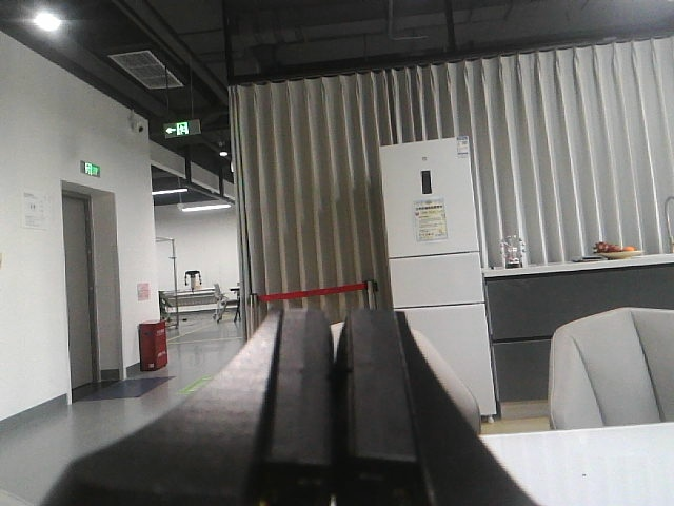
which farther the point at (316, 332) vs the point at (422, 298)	The point at (422, 298)
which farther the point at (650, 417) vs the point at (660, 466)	The point at (650, 417)
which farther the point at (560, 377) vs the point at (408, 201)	The point at (408, 201)
